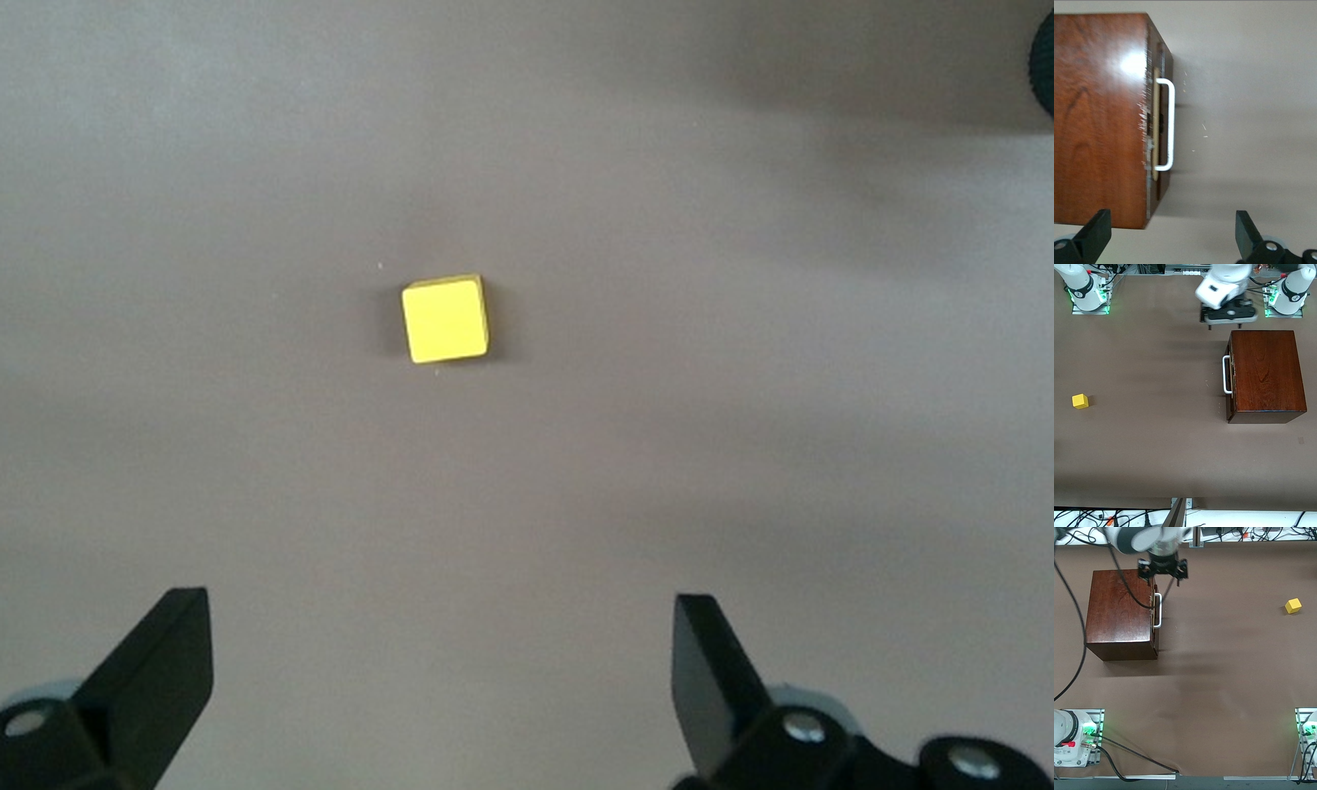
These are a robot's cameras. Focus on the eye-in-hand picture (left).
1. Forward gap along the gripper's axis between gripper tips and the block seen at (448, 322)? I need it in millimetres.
Around 353 mm forward.
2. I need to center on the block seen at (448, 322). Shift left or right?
Pretty sure it's left.
